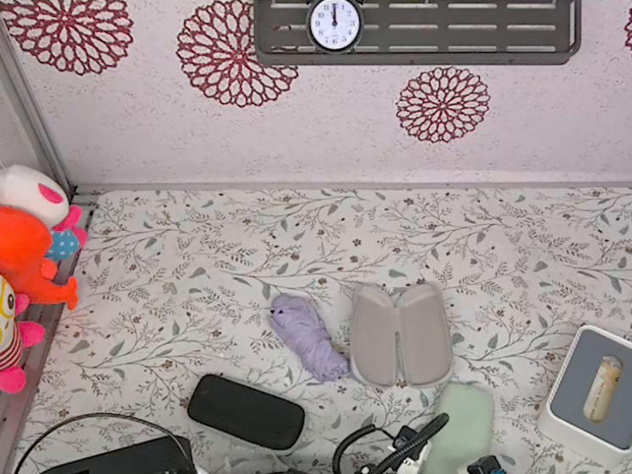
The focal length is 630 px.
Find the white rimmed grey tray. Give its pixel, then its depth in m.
(601, 392), 0.942 m
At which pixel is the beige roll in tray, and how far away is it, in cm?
(597, 402), 92.9 cm
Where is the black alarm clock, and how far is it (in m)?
(335, 22), 0.918 m
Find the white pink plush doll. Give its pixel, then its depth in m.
(20, 187), 0.955 m
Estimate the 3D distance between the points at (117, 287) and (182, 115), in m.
0.333
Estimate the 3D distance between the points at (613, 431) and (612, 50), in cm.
62.5
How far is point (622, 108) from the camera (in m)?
1.155
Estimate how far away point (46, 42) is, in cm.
103.8
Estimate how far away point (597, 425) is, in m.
0.878
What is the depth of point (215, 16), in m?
1.005
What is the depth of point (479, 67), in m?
1.095
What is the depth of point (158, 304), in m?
1.072
